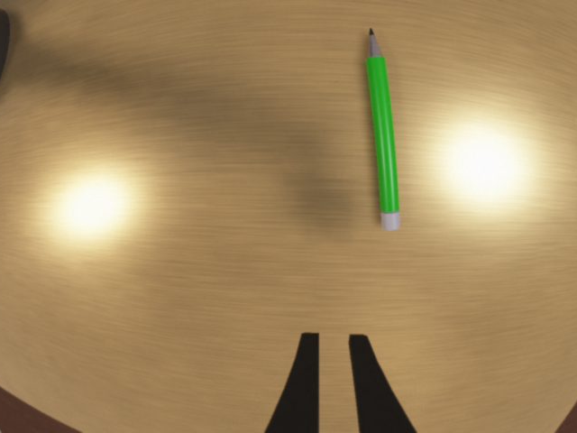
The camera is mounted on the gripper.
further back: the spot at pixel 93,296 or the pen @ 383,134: The spot at pixel 93,296
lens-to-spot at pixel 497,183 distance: 13.9 cm
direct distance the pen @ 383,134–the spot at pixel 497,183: 7.4 cm
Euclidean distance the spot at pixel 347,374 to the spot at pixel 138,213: 16.7 cm
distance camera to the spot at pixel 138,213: 16.3 cm
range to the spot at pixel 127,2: 13.0 cm
